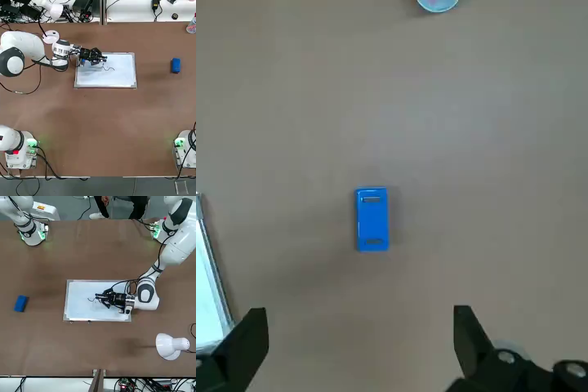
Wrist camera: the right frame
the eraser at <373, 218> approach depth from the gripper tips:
0.38 meters
